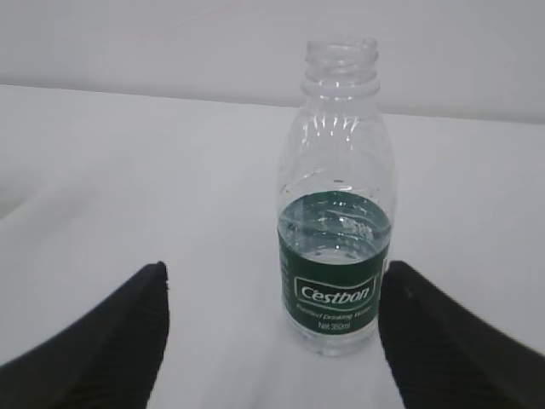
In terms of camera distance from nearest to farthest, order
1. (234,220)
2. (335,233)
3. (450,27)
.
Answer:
(335,233)
(234,220)
(450,27)

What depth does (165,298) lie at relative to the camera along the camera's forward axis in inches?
4.58

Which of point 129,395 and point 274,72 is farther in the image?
point 274,72

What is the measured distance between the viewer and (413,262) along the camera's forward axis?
30.7 centimetres

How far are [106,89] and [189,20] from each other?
0.184 m

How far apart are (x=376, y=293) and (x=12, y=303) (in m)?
0.251

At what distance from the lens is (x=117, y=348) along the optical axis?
8.5 cm

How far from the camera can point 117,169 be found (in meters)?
0.434

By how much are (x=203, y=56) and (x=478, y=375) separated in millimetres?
528

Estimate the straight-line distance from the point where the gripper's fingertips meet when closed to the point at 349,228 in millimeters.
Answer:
83

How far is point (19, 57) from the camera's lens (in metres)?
0.620

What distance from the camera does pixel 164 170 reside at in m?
0.427

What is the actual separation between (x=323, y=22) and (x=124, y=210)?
11.63 inches

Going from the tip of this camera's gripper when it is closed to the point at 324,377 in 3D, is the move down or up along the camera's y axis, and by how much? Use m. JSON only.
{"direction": "down", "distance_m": 0.081}

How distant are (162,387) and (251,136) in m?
0.295

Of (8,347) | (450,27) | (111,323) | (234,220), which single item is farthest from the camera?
(450,27)

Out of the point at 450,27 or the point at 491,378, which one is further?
the point at 450,27

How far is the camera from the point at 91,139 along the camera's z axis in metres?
0.492

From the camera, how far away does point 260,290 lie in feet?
0.961

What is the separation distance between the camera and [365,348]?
252mm

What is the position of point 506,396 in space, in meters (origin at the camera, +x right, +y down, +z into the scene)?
(0.033, 0.030, 0.060)

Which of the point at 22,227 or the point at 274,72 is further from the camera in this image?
the point at 274,72

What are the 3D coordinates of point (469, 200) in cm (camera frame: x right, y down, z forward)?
(16.7, 1.0, 36.1)

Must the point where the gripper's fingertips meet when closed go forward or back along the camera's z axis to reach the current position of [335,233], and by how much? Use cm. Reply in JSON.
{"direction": "forward", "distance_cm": 7.6}

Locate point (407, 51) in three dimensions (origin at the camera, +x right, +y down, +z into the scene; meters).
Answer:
(0.147, -0.153, 0.466)

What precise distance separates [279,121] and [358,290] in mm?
323

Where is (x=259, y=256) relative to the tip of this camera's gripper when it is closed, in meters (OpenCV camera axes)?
(-0.010, 0.026, 0.198)
